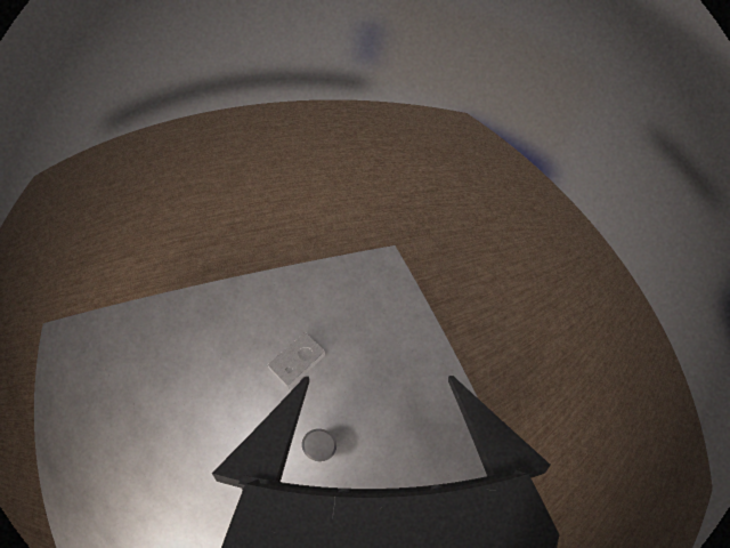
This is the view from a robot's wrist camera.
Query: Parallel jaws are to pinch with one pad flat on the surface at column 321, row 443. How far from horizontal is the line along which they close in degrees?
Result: 90°.
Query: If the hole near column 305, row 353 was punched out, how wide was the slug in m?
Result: 0.030 m.
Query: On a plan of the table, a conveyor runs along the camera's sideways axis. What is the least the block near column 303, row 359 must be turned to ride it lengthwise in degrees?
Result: 50°.
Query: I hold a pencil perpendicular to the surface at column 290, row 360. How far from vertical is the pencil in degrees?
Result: 1°.
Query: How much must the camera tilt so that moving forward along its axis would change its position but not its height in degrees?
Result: 52°.
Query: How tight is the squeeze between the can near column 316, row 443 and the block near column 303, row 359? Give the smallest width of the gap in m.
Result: 0.104 m.
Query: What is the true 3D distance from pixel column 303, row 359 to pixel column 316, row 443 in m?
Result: 0.206 m.
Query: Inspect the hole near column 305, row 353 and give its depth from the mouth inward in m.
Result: 0.006 m.
